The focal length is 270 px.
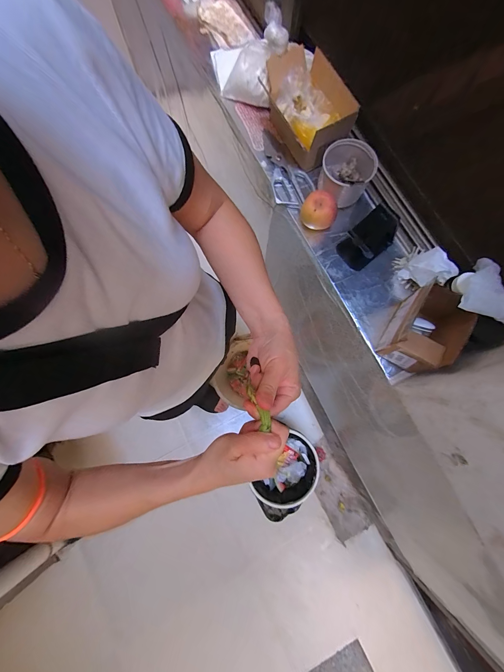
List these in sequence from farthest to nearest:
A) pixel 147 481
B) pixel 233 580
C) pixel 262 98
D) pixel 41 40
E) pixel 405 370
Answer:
pixel 233 580 > pixel 262 98 > pixel 405 370 > pixel 147 481 > pixel 41 40

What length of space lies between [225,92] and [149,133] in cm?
59.2

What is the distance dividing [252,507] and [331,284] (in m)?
1.103

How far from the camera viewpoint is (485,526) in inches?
17.76

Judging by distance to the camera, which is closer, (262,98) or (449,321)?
(449,321)

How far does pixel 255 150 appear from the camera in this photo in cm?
63.3

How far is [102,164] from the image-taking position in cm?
17.8

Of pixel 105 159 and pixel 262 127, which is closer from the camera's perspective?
pixel 105 159

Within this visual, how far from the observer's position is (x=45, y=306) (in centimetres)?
16.8

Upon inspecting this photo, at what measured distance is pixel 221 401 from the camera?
124.9 centimetres

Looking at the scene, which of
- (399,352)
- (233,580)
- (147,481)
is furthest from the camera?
(233,580)

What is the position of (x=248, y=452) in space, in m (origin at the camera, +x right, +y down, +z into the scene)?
(-0.004, 0.110, 0.254)

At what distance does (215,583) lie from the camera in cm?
121.6

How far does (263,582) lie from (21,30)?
1.564 metres

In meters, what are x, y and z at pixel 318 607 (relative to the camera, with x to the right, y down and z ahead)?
(0.278, 1.124, 1.114)

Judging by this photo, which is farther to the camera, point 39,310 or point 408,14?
point 408,14

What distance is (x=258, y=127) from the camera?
2.081 feet

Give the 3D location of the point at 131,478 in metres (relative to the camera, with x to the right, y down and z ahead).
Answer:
(-0.138, 0.162, 0.306)

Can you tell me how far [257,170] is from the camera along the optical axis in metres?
0.658

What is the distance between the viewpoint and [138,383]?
273 mm

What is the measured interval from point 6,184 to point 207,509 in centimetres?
141.5

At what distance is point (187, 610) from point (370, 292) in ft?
4.965

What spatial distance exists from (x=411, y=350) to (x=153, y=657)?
153.5 cm
